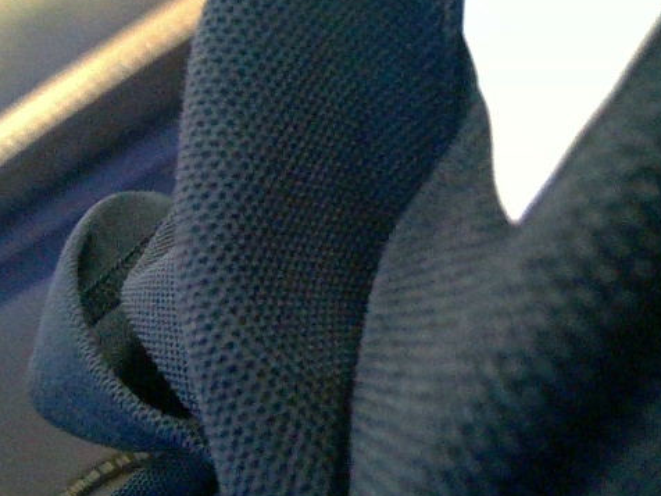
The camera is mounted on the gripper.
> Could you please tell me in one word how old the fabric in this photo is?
Unknown
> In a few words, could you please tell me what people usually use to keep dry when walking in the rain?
An umbrella or a raincoat
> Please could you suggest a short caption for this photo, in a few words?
Close-up of folded, textured dark fabric
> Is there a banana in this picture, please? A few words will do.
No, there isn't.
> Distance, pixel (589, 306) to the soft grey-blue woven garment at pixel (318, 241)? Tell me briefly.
About 0.029 meters apart.
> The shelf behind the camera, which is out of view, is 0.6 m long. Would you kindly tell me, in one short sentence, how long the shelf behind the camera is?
The shelf behind the camera is 0.6 m long.
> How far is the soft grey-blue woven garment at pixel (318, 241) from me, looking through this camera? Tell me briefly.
Around 0.063 meters.
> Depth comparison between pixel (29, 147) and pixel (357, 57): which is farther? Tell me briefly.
Pixel (29, 147), I'd say.
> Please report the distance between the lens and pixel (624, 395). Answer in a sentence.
Its depth is about 0.049 meters.
